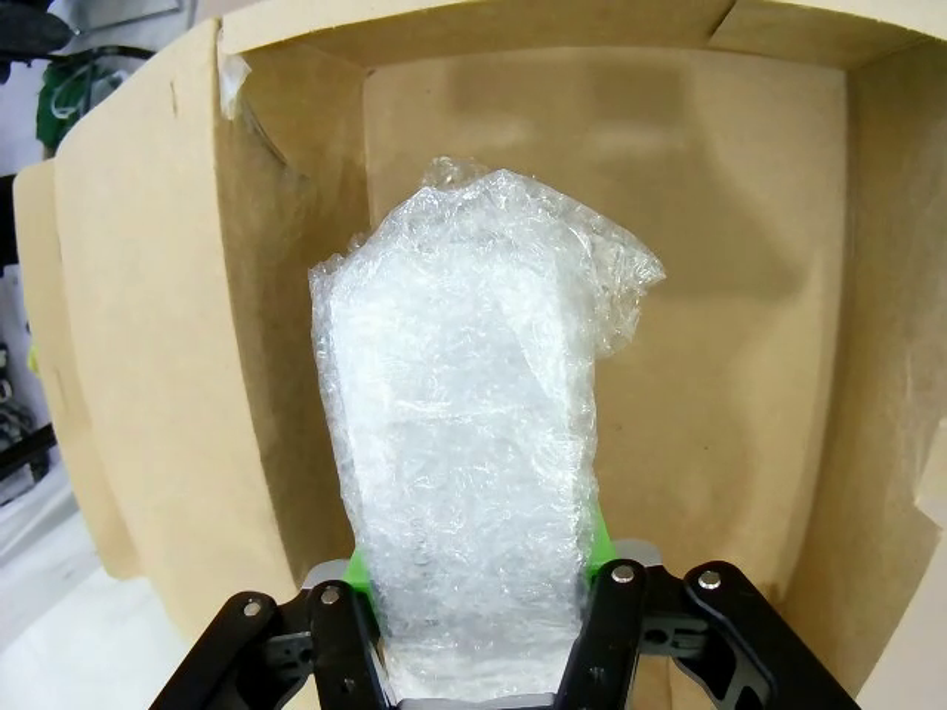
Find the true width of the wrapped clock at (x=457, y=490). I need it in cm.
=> 5.5
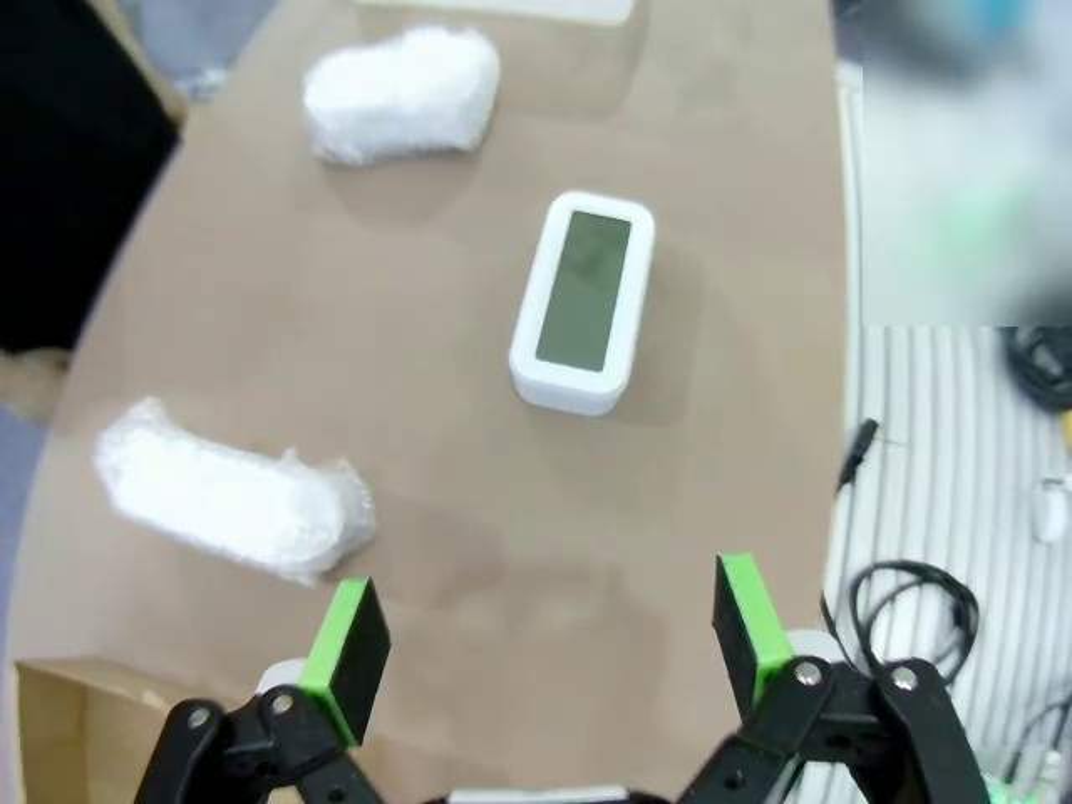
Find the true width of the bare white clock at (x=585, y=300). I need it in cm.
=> 6.9
